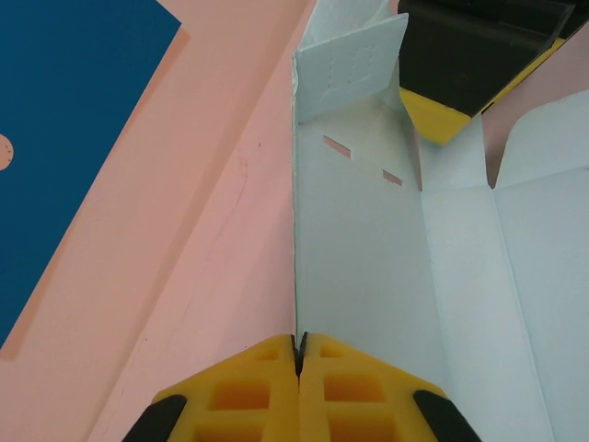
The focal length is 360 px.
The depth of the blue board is 36.6 centimeters.
